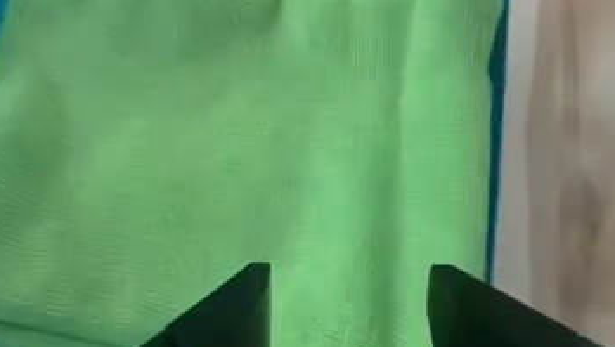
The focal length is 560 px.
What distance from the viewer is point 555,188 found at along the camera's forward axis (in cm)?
24.2

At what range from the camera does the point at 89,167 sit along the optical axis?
0.604ft

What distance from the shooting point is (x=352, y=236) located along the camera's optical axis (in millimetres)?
179

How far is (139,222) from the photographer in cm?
18.2

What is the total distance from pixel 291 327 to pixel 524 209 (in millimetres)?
123

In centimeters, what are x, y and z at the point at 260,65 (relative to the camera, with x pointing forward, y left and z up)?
(20.6, 1.7, 3.9)

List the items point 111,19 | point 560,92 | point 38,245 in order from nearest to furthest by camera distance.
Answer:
point 38,245 → point 111,19 → point 560,92

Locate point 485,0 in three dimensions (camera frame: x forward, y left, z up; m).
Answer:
(0.192, -0.061, 0.058)

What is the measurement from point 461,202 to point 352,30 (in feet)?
0.262

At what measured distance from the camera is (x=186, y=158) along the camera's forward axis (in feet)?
0.627

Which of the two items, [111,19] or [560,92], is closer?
[111,19]

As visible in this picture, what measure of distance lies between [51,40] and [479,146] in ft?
0.484

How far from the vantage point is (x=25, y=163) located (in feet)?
0.581

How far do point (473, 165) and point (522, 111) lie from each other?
99 mm

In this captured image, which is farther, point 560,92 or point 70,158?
point 560,92

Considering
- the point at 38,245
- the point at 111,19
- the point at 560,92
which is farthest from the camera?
the point at 560,92

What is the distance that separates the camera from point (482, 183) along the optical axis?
17.1cm

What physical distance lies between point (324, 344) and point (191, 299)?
45 mm

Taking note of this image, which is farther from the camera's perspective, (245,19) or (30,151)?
(245,19)

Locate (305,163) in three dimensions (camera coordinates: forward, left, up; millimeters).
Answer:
(193, 1, 3)

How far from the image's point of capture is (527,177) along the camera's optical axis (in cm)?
24.4

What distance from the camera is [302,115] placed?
0.200m

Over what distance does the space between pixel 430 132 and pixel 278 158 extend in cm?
5.2
